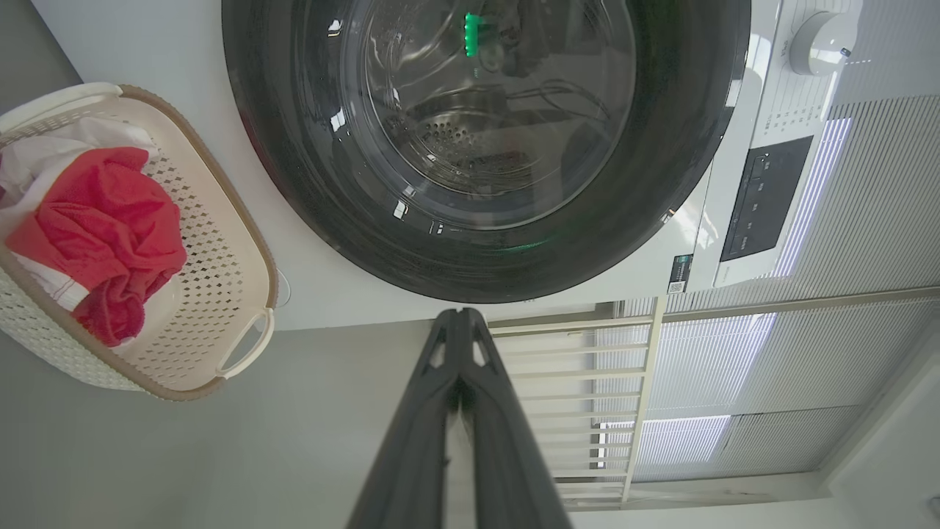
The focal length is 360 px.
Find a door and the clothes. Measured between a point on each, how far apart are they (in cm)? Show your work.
Door: at (308, 205), depth ≈ 39.3 cm
Clothes: at (110, 221), depth ≈ 29.3 cm
Gap across the image ≈ 13.4 cm
Depth gap = 39.3 - 29.3 = 10.0 cm
Total distance = √(gap across the image² + depth gap²) = √(13.4² + 10.0²) = 16.7 cm
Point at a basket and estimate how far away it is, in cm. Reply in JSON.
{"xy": [198, 183], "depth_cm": 41.1}
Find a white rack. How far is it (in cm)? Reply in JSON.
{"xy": [573, 375], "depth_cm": 177.6}
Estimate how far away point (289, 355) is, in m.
0.668
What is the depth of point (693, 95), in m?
0.309
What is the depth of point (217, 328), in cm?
42.1
